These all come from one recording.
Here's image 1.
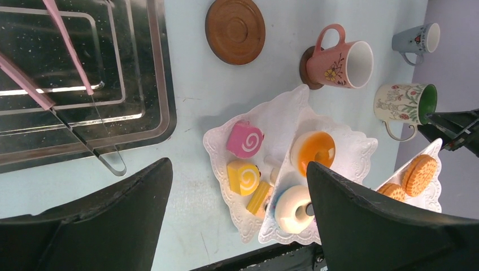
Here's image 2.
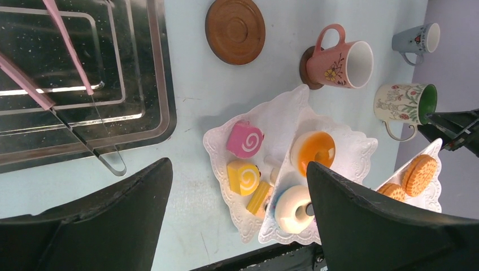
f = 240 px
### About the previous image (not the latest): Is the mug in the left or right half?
Right.

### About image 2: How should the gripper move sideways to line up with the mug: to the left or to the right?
Right.

